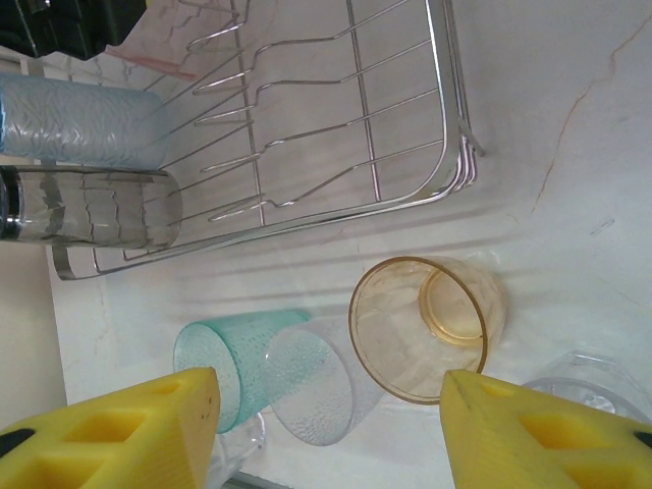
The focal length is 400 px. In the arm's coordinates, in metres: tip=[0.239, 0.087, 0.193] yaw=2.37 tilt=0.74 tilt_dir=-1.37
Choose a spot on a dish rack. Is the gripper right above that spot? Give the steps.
Dish rack: pixel (445, 102)
Where the gripper would land: (477, 304)
Error right in the image ≈ 0.000 m
Error up in the image ≈ 0.081 m
Image right, in the arm's axes = (cos(yaw), sin(yaw)) = (cos(2.37), sin(2.37)) = (-0.717, 0.697)
Image up, in the arm's axes = (-sin(yaw), cos(yaw)) = (-0.697, -0.717)
Move = error right × image right + error up × image up = 0.000 × (-0.717, 0.697) + 0.081 × (-0.697, -0.717) = (-0.056, -0.058) m
Target = tip + move = (0.239, 0.087) + (-0.056, -0.058) = (0.183, 0.029) m
Length of the move = √((-0.056)² + (-0.058)²) = 0.081 m
Lined up (within 0.02 m)? 0.081 ≥ 0.02, so no
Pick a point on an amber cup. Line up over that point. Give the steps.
Amber cup: pixel (423, 326)
Where the gripper would land: (477, 304)
Error right in the image ≈ -0.053 m
Error up in the image ≈ -0.033 m
Image right, in the arm's axes = (cos(yaw), sin(yaw)) = (cos(2.37), sin(2.37)) = (-0.717, 0.697)
Image up, in the arm's axes = (-sin(yaw), cos(yaw)) = (-0.697, -0.717)
Move = error right × image right + error up × image up = -0.053 × (-0.717, 0.697) + (-0.033) × (-0.697, -0.717) = (0.061, -0.013) m
Target = tip + move = (0.239, 0.087) + (0.061, -0.013) = (0.300, 0.074) m
Length of the move = √(0.061² + (-0.013)²) = 0.062 m
Lined up to begin with (within 0.02 m)? 0.062 ≥ 0.02, so no
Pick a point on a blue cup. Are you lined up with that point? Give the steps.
Blue cup: pixel (76, 122)
Where the gripper would land: (477, 304)
Error right in the image ≈ -0.327 m
Error up in the image ≈ 0.118 m
Image right, in the arm's axes = (cos(yaw), sin(yaw)) = (cos(2.37), sin(2.37)) = (-0.717, 0.697)
Image up, in the arm's axes = (-sin(yaw), cos(yaw)) = (-0.697, -0.717)
Move = error right × image right + error up × image up = -0.327 × (-0.717, 0.697) + 0.118 × (-0.697, -0.717) = (0.152, -0.313) m
Target = tip + move = (0.239, 0.087) + (0.152, -0.313) = (0.391, -0.226) m
Length of the move = √(0.152² + (-0.313)²) = 0.348 m
Lined up (within 0.02 m)? 0.348 ≥ 0.02, so no
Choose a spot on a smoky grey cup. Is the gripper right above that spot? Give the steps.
Smoky grey cup: pixel (92, 209)
Where the gripper would land: (477, 304)
Error right in the image ≈ -0.308 m
Error up in the image ≈ 0.044 m
Image right, in the arm's axes = (cos(yaw), sin(yaw)) = (cos(2.37), sin(2.37)) = (-0.717, 0.697)
Image up, in the arm's axes = (-sin(yaw), cos(yaw)) = (-0.697, -0.717)
Move = error right × image right + error up × image up = -0.308 × (-0.717, 0.697) + 0.044 × (-0.697, -0.717) = (0.190, -0.246) m
Target = tip + move = (0.239, 0.087) + (0.190, -0.246) = (0.429, -0.159) m
Length of the move = √(0.190² + (-0.246)²) = 0.311 m
Lined up (within 0.02 m)? 0.311 ≥ 0.02, so no
